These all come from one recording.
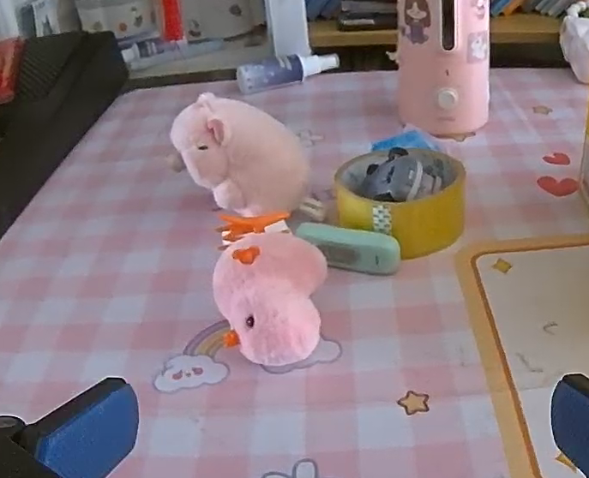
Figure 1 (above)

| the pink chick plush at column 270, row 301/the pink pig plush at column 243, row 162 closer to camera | pink chick plush |
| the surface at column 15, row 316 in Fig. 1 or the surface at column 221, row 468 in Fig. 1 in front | surface at column 221, row 468 in Fig. 1 |
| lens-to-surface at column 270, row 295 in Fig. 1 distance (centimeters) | 33.9 |
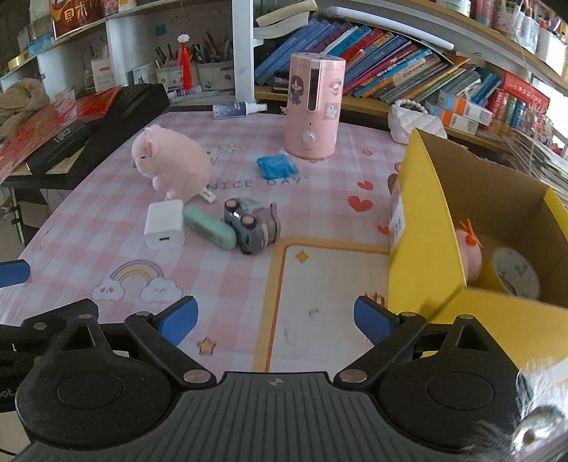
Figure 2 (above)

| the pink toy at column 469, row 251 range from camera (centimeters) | 21.9 |
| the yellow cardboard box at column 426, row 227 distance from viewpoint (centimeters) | 18.0 |
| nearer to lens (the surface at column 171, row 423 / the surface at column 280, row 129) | surface at column 171, row 423 |
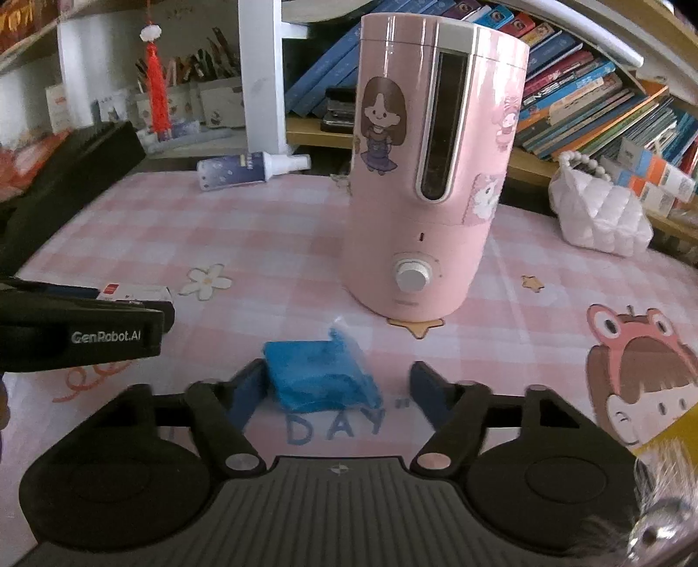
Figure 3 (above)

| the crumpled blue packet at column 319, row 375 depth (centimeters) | 14.4 |
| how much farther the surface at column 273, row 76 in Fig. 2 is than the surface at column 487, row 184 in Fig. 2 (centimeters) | 32.0 |
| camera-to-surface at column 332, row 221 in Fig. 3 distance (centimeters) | 27.3 |
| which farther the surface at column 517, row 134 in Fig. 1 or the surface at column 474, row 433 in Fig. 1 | surface at column 517, row 134 in Fig. 1 |
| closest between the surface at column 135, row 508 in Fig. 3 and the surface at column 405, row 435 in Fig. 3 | surface at column 135, row 508 in Fig. 3 |
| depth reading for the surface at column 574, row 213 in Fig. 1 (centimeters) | 44.8 |
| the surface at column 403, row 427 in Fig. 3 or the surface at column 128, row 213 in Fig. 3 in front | surface at column 403, row 427 in Fig. 3 |
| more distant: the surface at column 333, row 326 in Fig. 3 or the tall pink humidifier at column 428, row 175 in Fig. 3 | surface at column 333, row 326 in Fig. 3 |
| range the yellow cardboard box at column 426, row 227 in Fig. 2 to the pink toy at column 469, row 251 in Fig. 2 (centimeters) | 9.5 |
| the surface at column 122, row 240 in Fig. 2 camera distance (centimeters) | 28.5 |
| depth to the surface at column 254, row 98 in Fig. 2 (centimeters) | 55.6 |
